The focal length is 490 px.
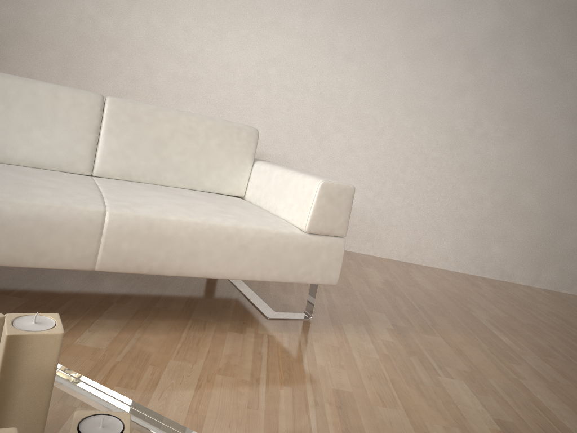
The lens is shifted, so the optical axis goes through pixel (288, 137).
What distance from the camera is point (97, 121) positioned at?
2.06 metres

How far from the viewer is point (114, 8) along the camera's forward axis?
3625 mm

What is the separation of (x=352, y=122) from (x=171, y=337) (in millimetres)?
2367

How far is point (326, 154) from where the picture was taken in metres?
3.65

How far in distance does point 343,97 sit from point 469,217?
51.1 inches

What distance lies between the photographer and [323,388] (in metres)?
1.44

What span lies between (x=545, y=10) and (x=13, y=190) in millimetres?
3720

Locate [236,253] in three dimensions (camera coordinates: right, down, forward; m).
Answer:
(-0.18, 0.39, 1.68)

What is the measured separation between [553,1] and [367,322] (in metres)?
2.93

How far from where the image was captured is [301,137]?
3.65 meters

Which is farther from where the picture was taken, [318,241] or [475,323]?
[475,323]

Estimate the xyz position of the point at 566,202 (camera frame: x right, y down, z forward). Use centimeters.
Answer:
(208, 49, 369)

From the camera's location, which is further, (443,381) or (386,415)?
(443,381)

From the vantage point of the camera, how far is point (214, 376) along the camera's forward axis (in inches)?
54.7

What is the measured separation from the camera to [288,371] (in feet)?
4.94

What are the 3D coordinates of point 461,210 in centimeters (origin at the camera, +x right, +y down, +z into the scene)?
(129, 54, 367)

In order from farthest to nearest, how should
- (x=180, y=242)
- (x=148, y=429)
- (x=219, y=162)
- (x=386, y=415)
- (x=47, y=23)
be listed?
(x=47, y=23), (x=219, y=162), (x=180, y=242), (x=386, y=415), (x=148, y=429)

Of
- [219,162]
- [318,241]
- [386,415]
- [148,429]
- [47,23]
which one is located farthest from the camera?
[47,23]

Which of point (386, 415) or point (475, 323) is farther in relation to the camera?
point (475, 323)

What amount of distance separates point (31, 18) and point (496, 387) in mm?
3656

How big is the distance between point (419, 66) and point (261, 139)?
1295 mm

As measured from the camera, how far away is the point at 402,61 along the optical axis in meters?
3.67

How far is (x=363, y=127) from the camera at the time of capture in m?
3.66
